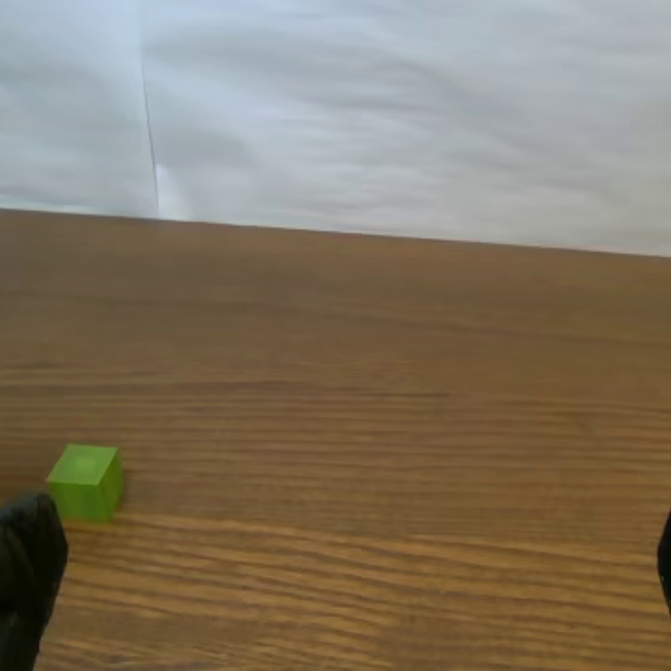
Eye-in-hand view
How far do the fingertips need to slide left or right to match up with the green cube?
140 mm to the left
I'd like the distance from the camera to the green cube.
305 mm
